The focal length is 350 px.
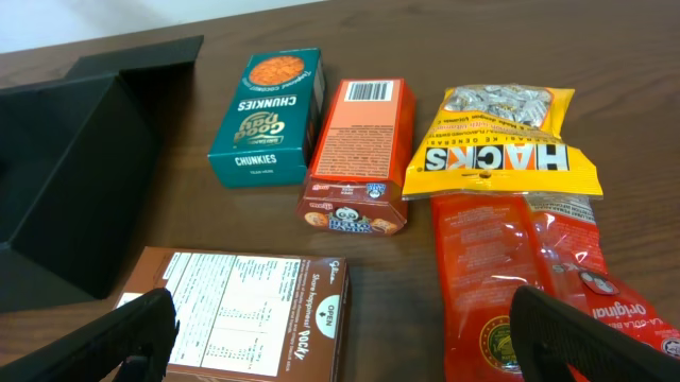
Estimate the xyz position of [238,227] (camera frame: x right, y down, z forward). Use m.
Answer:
(-0.080, 0.031, 0.280)

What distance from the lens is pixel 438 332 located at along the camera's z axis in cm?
20.8

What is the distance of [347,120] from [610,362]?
0.775ft

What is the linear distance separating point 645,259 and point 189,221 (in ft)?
1.08

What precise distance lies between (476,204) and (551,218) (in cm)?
4.2

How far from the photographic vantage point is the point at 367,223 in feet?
0.81

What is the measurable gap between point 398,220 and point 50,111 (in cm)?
34.5

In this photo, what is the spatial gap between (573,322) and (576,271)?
0.14 m

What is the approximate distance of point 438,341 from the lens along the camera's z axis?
205 millimetres

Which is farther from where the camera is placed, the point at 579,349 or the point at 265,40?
the point at 265,40

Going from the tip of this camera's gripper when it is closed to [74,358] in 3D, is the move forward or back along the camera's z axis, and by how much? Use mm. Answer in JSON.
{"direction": "back", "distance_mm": 34}

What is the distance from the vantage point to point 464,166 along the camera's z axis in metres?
0.23

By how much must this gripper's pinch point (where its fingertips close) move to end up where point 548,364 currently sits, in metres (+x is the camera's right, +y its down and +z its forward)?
(0.051, 0.007, -0.013)

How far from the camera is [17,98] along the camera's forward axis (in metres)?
0.32

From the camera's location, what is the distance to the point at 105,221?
0.887 ft

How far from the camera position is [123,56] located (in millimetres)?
514

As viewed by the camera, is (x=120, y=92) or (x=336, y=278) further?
(x=120, y=92)

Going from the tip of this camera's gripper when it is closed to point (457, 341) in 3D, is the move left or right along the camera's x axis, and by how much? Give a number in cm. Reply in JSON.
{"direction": "right", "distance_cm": 6.7}

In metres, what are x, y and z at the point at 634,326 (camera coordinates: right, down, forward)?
(0.144, 0.066, 0.165)

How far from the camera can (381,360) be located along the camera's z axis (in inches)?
7.97

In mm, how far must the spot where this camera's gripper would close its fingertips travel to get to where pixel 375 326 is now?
133

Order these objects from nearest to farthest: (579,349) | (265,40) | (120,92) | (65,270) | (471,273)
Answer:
(579,349) < (471,273) < (65,270) < (120,92) < (265,40)

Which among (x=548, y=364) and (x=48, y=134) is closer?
(x=548, y=364)

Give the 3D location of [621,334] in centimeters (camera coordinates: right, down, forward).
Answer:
(5.5, 2.8, 6.6)

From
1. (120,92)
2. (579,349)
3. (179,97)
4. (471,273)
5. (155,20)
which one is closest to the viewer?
(579,349)

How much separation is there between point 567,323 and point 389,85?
25.6 centimetres

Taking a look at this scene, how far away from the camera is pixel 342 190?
9.34 inches
